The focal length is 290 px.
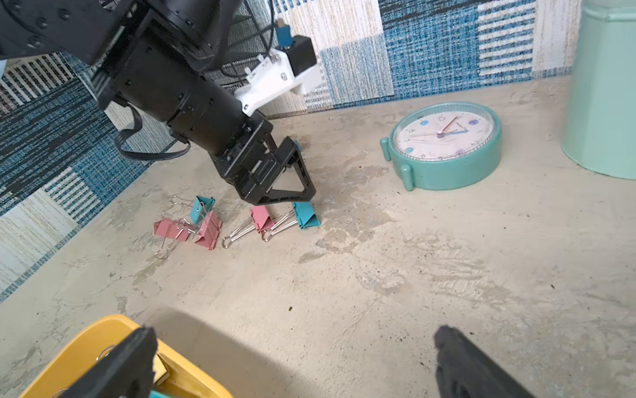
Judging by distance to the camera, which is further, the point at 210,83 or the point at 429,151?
the point at 429,151

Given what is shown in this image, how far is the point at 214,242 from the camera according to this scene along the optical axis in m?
0.43

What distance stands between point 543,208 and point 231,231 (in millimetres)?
374

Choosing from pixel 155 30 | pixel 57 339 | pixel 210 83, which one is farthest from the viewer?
pixel 57 339

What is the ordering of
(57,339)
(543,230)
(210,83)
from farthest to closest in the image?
1. (57,339)
2. (543,230)
3. (210,83)

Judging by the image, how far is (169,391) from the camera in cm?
28.1

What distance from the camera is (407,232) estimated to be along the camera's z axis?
0.34 meters

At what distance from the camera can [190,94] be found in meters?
0.24

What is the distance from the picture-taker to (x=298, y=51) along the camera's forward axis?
29.8 centimetres

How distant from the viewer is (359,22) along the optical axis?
1.723ft

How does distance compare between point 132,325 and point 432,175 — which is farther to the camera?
point 432,175

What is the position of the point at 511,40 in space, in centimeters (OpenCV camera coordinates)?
(29.6, -22.9, 46.6)

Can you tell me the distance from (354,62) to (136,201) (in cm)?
54.2

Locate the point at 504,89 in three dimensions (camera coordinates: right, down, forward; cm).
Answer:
(28.3, -15.8, 46.8)

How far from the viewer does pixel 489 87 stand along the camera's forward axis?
1.580 feet

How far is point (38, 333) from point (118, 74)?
0.44m

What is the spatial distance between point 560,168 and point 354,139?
0.27 metres

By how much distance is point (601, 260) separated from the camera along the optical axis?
0.842 ft

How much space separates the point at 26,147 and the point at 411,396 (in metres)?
0.81

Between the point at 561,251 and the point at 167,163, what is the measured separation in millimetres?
760

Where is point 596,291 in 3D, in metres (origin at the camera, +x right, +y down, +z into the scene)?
(0.207, 0.063, 0.243)

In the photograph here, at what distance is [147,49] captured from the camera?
21.5cm

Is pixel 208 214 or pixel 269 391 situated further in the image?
pixel 208 214
